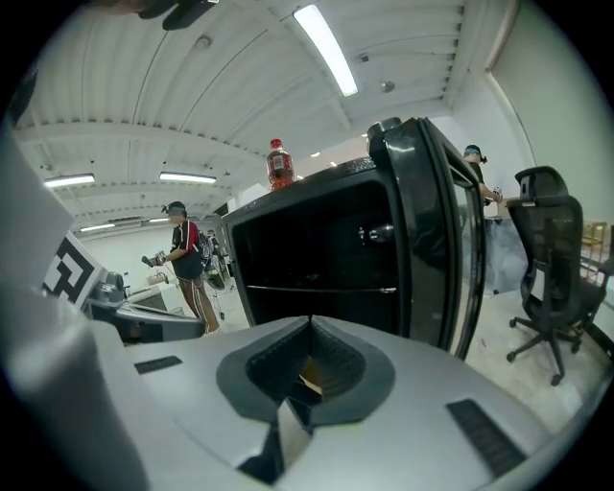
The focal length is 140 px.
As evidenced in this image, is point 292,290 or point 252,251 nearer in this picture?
point 292,290

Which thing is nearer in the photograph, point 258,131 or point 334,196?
point 334,196

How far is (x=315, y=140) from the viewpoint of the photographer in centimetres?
258.2

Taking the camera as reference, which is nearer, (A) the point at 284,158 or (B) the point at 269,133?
(A) the point at 284,158

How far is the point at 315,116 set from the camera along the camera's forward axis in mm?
1934

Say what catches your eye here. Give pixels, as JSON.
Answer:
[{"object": "fridge door", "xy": [436, 222]}]

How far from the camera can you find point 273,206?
237mm

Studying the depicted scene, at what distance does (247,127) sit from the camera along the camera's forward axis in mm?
1842

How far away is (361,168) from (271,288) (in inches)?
10.05

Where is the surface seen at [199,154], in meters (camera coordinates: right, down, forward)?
(-2.042, -1.675, 2.057)

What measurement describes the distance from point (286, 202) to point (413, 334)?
0.828ft

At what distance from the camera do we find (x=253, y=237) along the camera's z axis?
32.0 cm

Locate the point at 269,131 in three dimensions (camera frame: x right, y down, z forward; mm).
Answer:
(-692, -1965, 2100)

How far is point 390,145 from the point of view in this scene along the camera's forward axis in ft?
0.355

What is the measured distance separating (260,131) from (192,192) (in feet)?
8.744

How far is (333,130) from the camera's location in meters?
2.360

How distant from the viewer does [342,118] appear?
1.841 meters

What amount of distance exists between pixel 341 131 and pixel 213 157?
2.527 m
